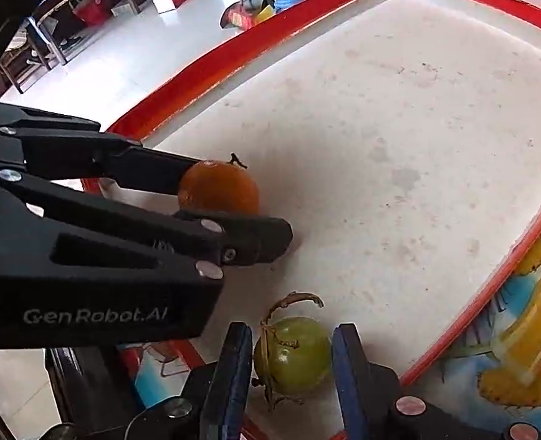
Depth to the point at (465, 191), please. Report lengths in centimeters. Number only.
16.0
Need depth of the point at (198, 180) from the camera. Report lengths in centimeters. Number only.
15.3
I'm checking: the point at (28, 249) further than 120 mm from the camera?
No
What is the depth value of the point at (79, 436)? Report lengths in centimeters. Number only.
6.4
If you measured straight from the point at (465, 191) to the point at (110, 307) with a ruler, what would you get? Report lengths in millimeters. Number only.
154
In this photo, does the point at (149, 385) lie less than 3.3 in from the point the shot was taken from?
No
